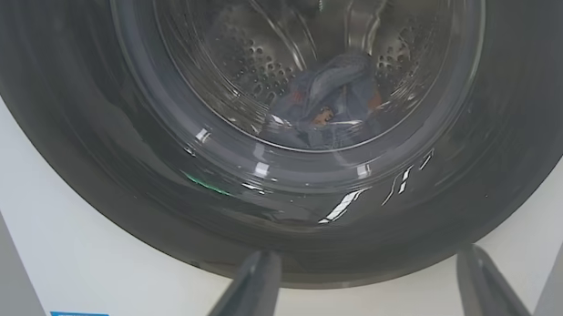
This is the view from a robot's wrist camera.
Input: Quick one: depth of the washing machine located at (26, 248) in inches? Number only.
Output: 20.1
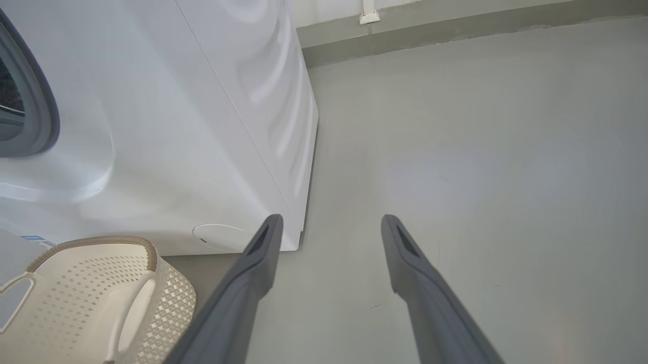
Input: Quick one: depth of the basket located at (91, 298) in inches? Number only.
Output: 18.4
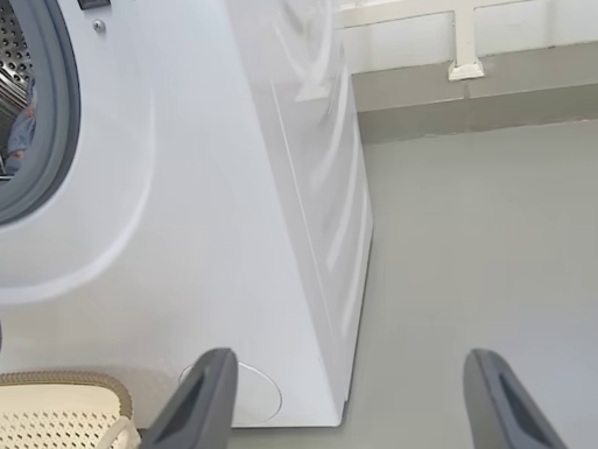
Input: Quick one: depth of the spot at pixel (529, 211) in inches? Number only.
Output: 35.5
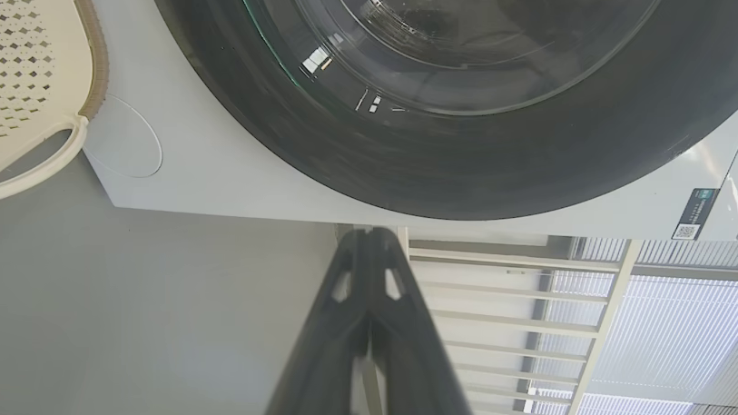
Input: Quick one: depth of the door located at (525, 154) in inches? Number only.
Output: 14.2
